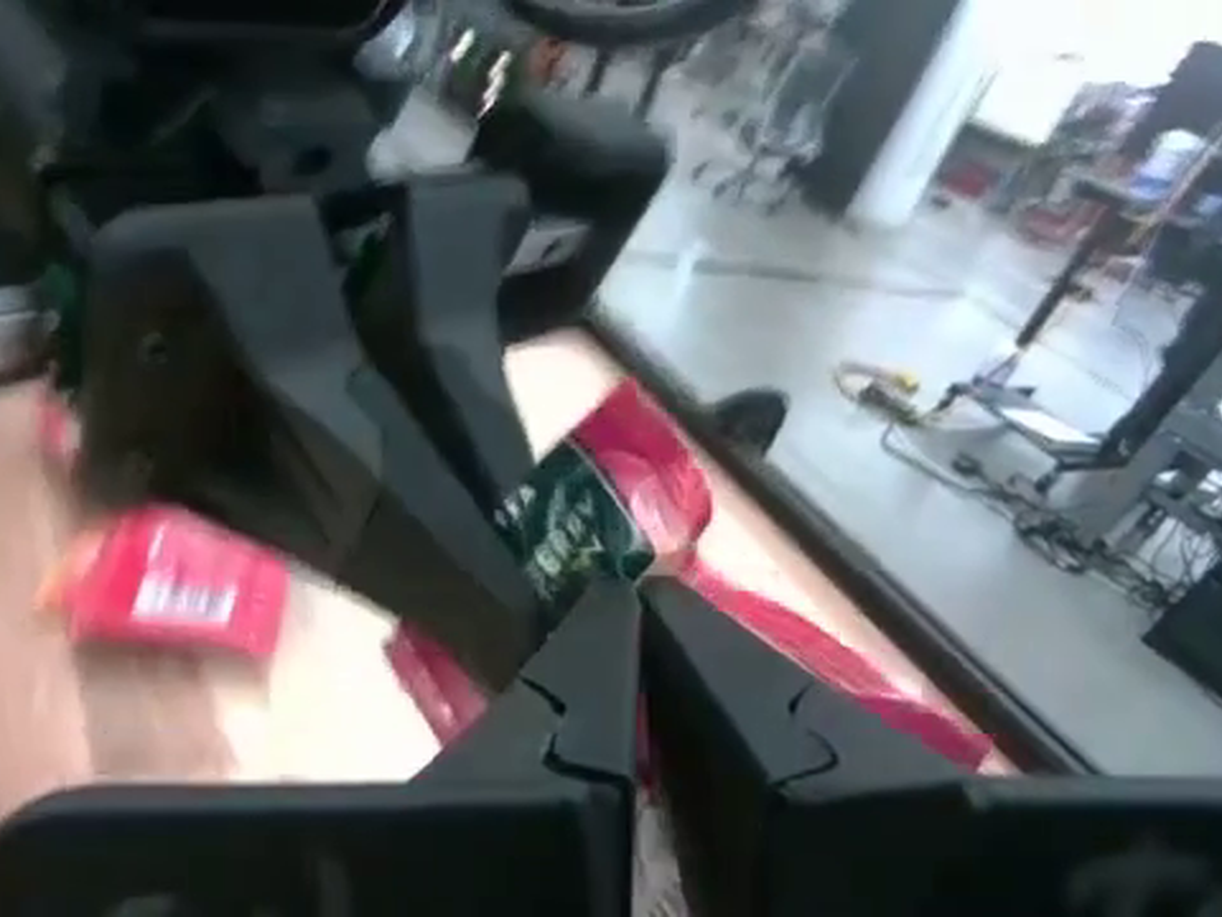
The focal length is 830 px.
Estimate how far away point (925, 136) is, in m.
4.050
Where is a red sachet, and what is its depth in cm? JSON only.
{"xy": [174, 584], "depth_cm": 28.8}
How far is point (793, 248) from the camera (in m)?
4.153
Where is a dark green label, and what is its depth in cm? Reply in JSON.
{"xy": [563, 520], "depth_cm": 11.6}
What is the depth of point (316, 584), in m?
0.327
